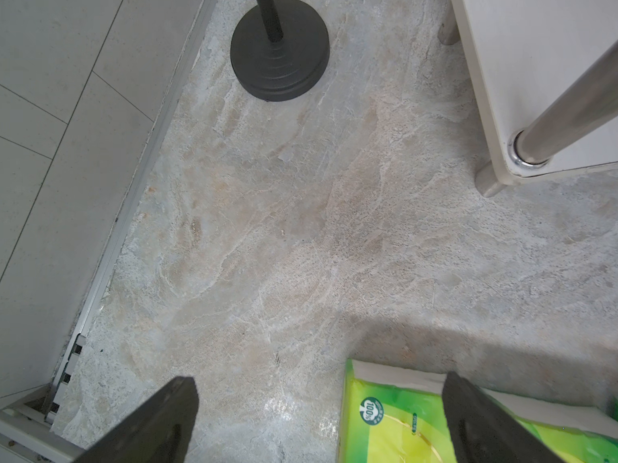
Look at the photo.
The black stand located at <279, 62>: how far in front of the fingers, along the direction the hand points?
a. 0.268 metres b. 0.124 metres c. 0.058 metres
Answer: a. 0.268 metres
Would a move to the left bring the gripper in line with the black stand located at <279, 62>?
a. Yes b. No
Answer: a. Yes
